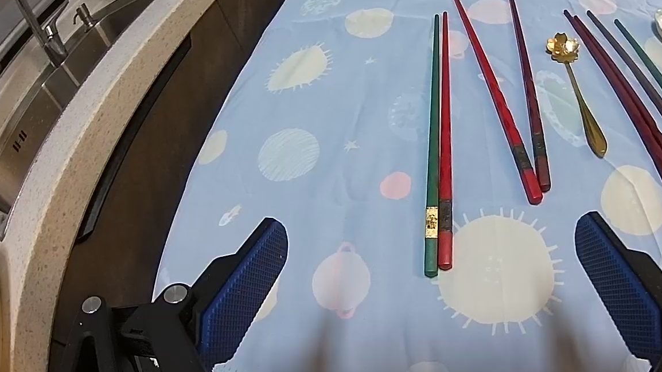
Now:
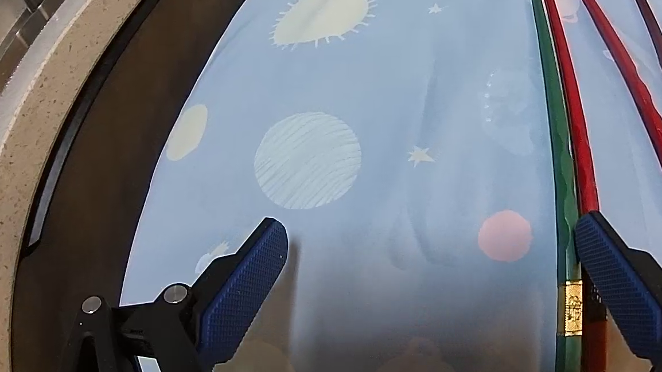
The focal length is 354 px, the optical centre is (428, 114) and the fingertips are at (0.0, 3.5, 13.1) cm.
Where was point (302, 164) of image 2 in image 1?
[285, 157]
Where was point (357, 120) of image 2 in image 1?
[318, 131]
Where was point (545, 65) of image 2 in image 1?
[432, 89]
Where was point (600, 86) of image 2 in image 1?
[470, 98]
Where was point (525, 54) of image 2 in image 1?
[421, 83]
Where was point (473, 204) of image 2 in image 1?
[379, 169]
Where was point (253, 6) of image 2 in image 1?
[251, 67]
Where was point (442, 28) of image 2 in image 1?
[372, 73]
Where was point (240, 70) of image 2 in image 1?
[246, 108]
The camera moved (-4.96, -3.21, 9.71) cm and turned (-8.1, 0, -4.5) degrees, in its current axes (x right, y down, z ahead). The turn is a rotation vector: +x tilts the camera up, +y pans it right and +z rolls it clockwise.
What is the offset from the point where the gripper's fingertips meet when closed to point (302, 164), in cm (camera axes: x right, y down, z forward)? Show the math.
In image 1: (285, 157)
Lens distortion: small
Without the rotation = (285, 157) rotated by (8.1, 0, 4.5) degrees = (285, 96)
Parallax in y = 96 - 164 = -68 px
Pixels from centre = 96 - 114 = -18 px
Depth = (focal length × move down - pixels from centre × move ahead) / parallax = (354 × (-3.21) - (-18) × 9.71) / (-68) = (-1136.34 - (-174.78)) / (-68) = -961.56 / (-68) = 14.1 cm
Right of the camera ≈ -5.3 cm
Down from the camera ≈ 2.1 cm
From the fingertips = (right, down, depth) - fingertips = (-5.3, 2.1, 14.1) - (0.0, 3.5, 13.1) = (-5.3, -1.4, 1.0) cm
Is that point where the fingertips would close? no
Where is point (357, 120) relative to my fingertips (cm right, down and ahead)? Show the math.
In image 1: (318, 131)
Lens distortion: small
Without the rotation = (318, 131) rotated by (8.1, 0, 4.5) degrees = (318, 72)
Parallax in y = 72 - 120 = -48 px
Pixels from centre = 72 - 114 = -42 px
Depth = (focal length × move down - pixels from centre × move ahead) / parallax = (354 × (-3.21) - (-42) × 9.71) / (-48) = (-1136.34 - (-407.82)) / (-48) = -728.52 / (-48) = 15.2 cm
Right of the camera = (x - centre x) × depth / focal length = (357 - 428) × 15.2 / 354 = -3.0 cm
Down from the camera = (y - centre y) × depth / focal length = (120 - 114) × 15.2 / 354 = 0.3 cm
From the fingertips = (right, down, depth) - fingertips = (-3.0, 0.3, 15.2) - (0.0, 3.5, 13.1) = (-3.0, -3.2, 2.1) cm
Is that point where the fingertips would close? no
